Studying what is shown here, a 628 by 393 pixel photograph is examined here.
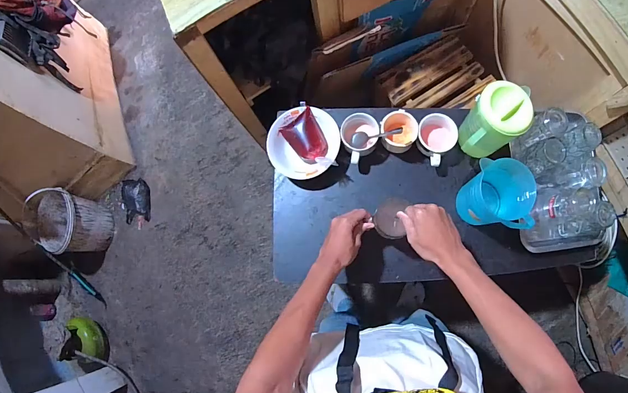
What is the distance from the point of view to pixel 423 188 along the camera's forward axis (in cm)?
74.0

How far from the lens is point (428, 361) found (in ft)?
1.42

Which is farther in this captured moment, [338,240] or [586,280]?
[586,280]

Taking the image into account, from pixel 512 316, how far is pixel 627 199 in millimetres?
691

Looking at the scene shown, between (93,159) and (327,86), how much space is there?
3.859ft

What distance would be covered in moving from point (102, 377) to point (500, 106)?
193.2 centimetres

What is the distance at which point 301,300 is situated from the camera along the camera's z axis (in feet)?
1.67

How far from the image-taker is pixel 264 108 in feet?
2.98

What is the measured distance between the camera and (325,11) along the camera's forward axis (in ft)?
2.23

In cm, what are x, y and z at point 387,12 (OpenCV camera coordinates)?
(18.0, -48.0, 78.8)

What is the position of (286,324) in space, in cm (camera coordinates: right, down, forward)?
(-4.3, 17.4, 44.4)

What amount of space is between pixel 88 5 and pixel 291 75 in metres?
2.63

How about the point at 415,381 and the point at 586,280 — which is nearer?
the point at 415,381

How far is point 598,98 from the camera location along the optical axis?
596 millimetres

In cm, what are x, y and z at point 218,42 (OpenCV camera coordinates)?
(-22.5, -33.4, 68.7)

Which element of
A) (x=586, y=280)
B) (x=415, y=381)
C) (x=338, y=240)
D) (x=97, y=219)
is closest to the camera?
(x=415, y=381)

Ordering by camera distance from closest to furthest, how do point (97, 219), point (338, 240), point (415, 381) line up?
1. point (415, 381)
2. point (338, 240)
3. point (97, 219)

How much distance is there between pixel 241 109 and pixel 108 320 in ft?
4.43

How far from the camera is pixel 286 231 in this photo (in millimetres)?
749

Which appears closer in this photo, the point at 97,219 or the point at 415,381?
the point at 415,381

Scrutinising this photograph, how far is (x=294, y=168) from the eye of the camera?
0.74m

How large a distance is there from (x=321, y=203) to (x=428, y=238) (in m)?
0.29

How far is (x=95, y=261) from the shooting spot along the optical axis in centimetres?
178.9
